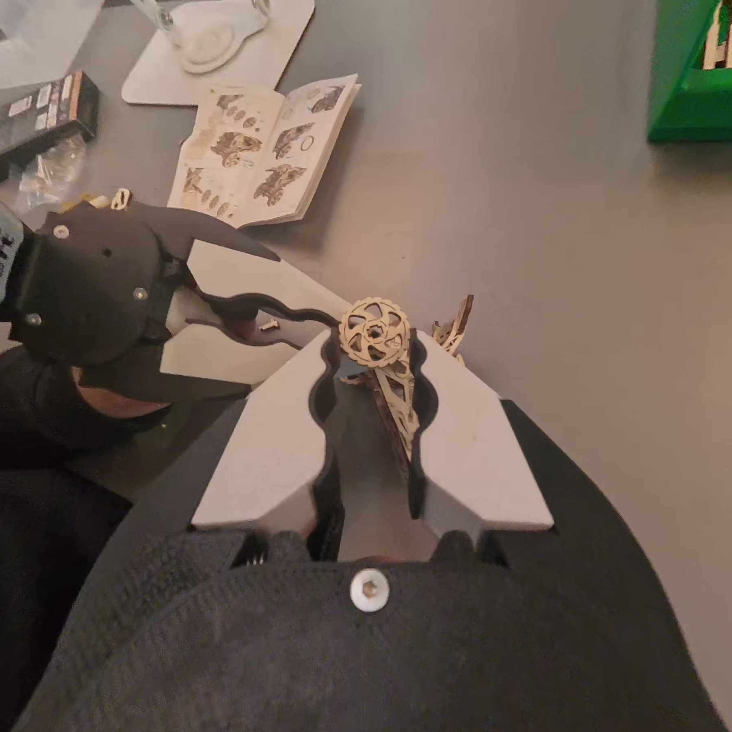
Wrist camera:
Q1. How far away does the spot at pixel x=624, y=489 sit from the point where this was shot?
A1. 0.182 m.

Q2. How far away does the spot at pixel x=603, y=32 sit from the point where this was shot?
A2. 0.269 m.

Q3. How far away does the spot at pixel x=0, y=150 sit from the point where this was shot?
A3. 0.400 m.

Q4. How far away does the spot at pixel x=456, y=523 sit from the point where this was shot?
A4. 0.067 m.

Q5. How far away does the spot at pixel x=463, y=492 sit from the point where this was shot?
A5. 0.068 m.

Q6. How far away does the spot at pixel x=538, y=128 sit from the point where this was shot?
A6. 0.260 m.

